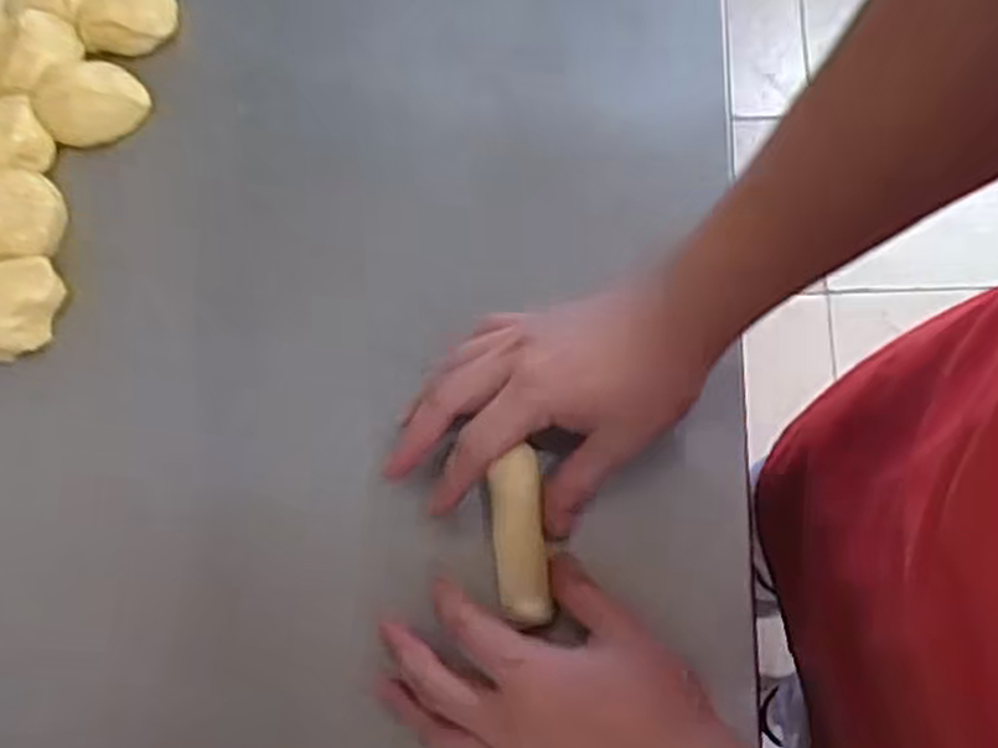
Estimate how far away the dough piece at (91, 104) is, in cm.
55.3
